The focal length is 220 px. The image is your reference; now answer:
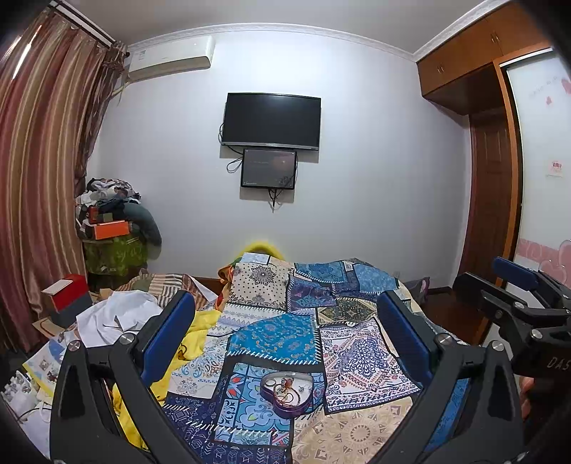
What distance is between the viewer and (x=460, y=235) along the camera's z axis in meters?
1.858

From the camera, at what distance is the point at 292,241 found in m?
1.747

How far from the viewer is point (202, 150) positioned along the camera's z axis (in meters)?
1.571

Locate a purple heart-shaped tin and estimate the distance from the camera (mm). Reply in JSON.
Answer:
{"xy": [291, 394], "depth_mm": 311}

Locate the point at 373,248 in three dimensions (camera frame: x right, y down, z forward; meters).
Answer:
(0.760, 0.163, 1.806)

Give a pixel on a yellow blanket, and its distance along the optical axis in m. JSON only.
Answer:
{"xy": [194, 332], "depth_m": 0.555}

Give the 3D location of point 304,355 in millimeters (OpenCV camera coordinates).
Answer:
(42, 293, 452)

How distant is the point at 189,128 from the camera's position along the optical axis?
1.528 m

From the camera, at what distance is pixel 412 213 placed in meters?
1.769

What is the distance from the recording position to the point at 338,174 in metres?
1.671

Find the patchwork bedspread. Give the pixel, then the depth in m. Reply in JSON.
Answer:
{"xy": [278, 339], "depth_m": 0.507}

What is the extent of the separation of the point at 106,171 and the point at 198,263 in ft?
4.287

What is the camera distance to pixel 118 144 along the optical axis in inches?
58.29

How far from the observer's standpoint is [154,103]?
4.769 ft

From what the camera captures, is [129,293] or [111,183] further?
[111,183]

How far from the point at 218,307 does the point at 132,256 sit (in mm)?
1052

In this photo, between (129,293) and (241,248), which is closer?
(129,293)

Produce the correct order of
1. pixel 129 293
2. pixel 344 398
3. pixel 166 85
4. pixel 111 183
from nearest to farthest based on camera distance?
pixel 344 398
pixel 129 293
pixel 111 183
pixel 166 85

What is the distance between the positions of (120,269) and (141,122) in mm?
1278

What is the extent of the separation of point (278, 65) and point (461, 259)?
8.619 feet
